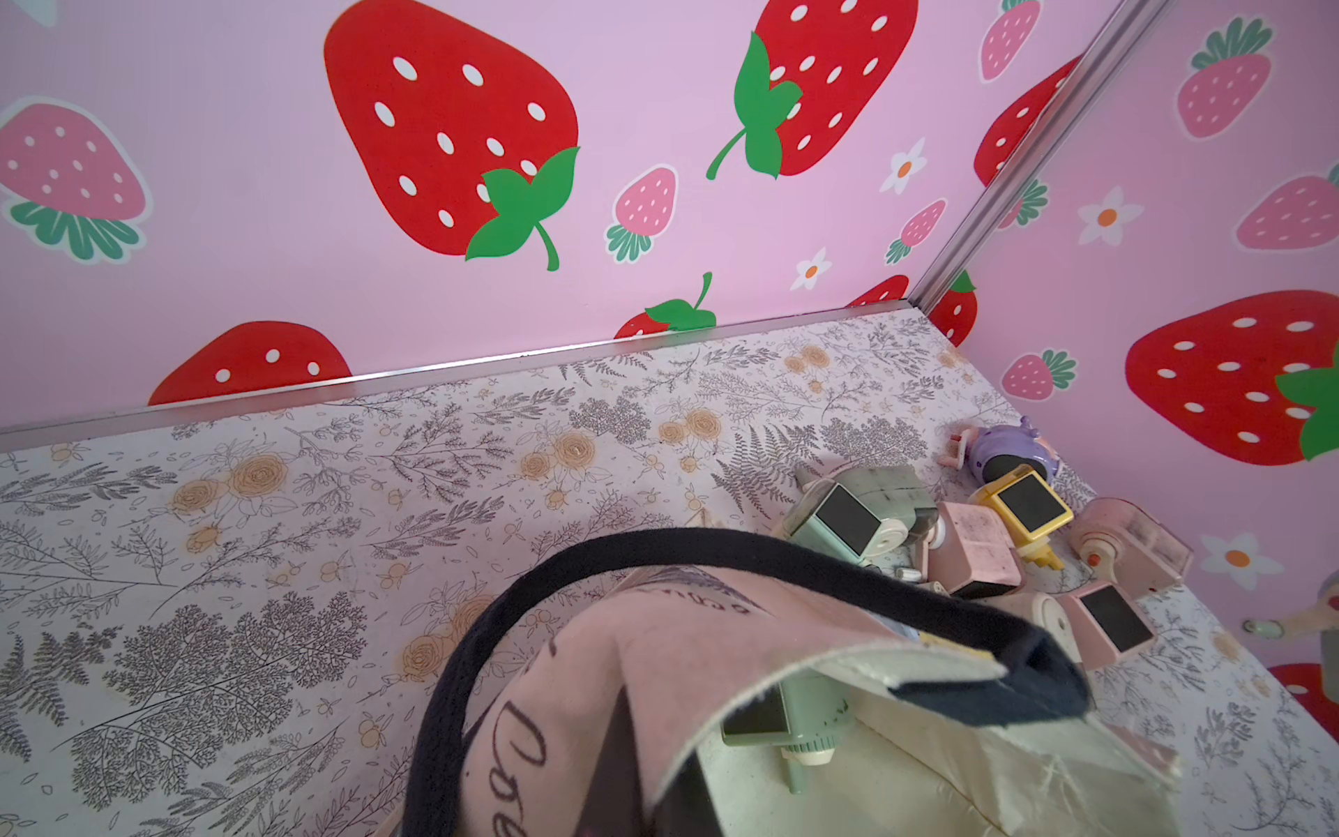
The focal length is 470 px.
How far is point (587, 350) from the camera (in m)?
0.54
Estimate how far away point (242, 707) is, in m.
0.29
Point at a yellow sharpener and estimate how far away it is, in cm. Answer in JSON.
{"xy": [1034, 513], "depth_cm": 42.8}
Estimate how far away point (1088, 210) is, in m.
0.58
